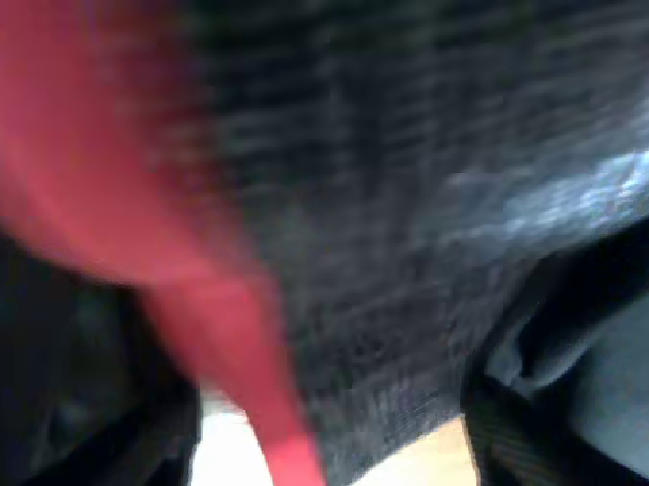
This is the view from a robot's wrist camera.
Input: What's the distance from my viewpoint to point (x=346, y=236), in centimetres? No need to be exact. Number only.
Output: 6
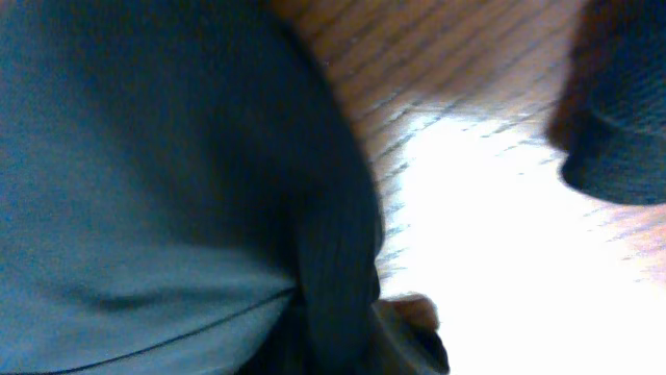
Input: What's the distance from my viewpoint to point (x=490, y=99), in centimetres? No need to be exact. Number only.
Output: 6
